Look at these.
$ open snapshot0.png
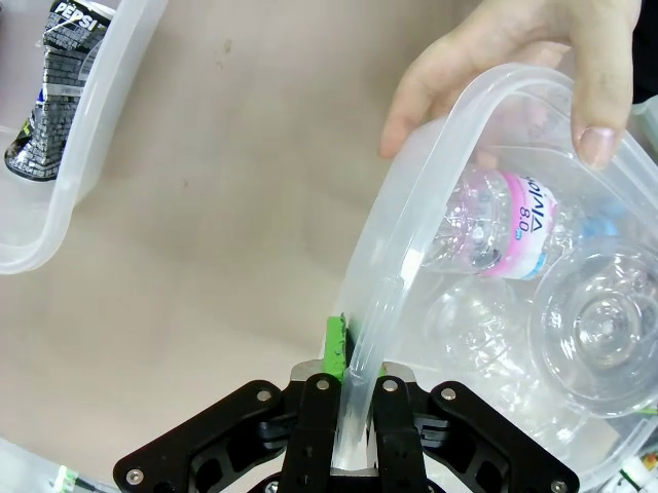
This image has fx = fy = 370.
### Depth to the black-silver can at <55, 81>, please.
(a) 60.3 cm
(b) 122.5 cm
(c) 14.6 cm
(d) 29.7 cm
c

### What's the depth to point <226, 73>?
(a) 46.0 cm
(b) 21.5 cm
b

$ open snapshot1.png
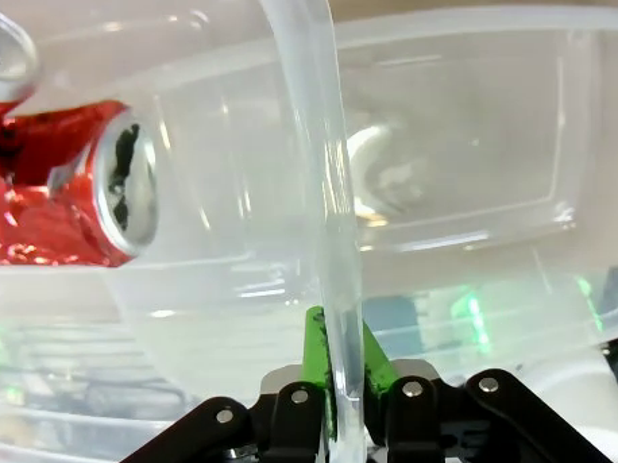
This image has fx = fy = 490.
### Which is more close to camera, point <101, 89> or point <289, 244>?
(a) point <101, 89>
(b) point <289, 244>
a

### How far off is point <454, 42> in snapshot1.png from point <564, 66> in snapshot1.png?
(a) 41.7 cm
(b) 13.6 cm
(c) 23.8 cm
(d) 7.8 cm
d

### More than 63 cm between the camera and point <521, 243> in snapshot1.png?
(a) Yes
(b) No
b

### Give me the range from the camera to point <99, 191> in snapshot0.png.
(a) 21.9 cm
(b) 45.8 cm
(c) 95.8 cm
a

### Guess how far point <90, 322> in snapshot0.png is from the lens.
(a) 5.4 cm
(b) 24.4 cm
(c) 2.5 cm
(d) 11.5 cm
b

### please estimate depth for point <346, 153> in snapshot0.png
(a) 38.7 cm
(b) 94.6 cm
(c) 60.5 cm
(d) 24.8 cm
d

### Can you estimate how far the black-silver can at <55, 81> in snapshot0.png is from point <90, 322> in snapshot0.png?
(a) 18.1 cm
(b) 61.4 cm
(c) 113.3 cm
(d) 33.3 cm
a

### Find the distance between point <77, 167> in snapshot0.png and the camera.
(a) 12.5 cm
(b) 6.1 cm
a

